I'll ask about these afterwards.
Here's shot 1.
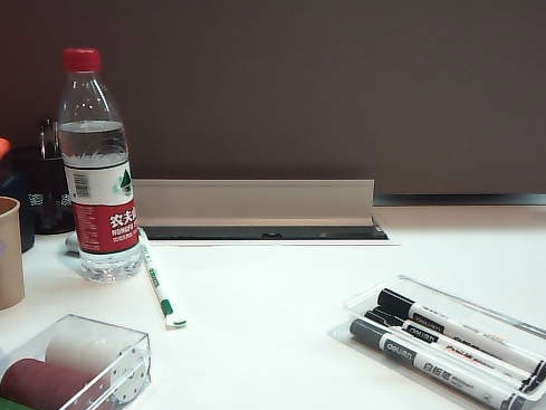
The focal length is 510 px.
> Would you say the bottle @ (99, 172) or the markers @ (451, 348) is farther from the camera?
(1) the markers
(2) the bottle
(2)
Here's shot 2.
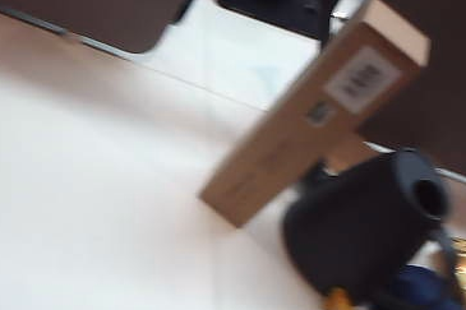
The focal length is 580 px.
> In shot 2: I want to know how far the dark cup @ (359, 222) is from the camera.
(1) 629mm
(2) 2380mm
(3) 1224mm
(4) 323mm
(1)
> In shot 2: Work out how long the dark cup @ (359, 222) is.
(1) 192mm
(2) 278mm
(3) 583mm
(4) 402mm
(1)
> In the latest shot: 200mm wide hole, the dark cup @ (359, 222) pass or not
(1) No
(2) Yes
(2)
